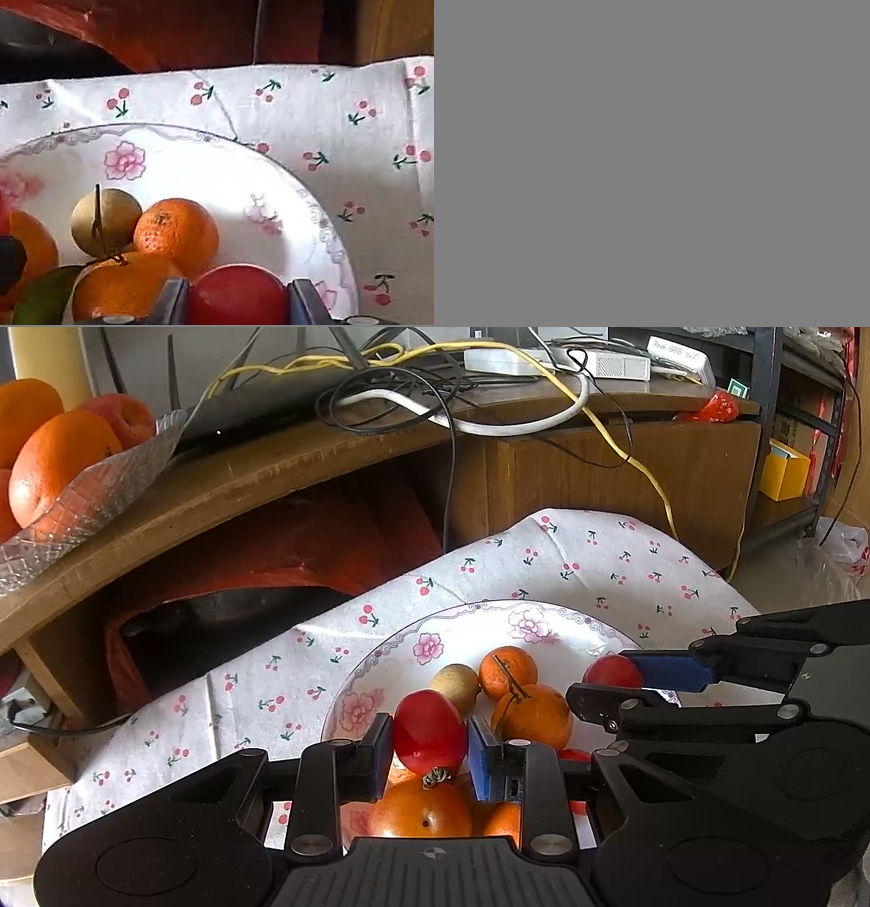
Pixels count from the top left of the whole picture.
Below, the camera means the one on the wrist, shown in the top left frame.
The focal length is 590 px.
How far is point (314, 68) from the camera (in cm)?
30.2
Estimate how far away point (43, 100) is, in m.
0.329
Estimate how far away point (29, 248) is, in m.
0.206
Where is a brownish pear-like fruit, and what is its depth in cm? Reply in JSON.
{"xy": [104, 220], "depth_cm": 22.5}
